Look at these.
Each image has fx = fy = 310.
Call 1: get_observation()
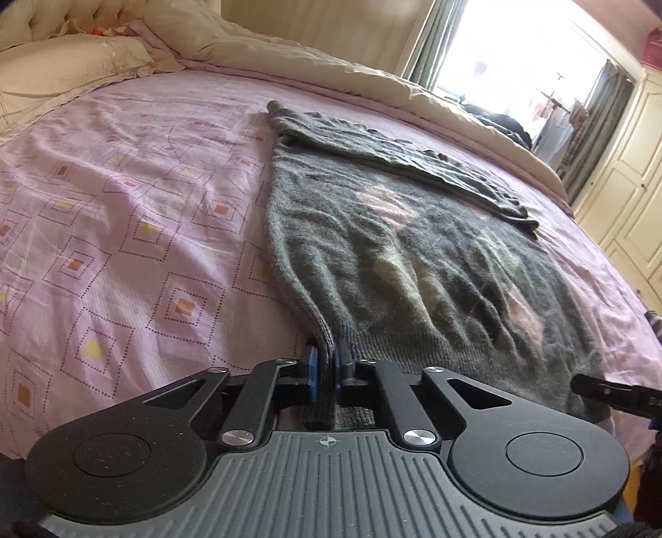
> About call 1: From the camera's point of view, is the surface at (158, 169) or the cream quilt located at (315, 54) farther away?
The cream quilt located at (315, 54) is further.
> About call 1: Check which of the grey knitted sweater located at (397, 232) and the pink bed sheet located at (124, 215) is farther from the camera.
It would be the grey knitted sweater.
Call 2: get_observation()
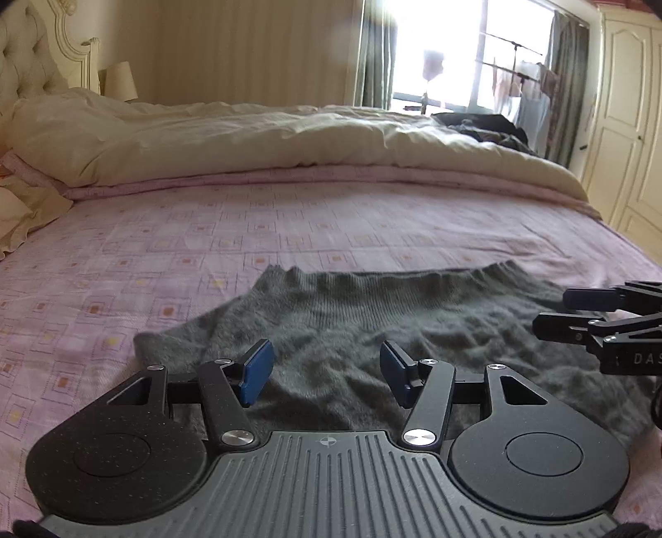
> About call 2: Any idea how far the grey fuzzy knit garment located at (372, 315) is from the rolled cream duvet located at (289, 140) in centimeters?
They're about 39.5 centimetres apart.
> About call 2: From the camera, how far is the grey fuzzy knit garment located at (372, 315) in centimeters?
Maybe 23.7 centimetres.
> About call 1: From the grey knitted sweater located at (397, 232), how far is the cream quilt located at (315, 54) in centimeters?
It comes to 79.6 centimetres.
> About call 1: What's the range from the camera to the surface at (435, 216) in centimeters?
It's 29.1 centimetres away.
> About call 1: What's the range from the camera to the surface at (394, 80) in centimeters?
It's about 72.9 centimetres away.
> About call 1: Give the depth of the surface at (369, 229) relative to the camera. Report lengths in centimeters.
Approximately 23.0 centimetres.
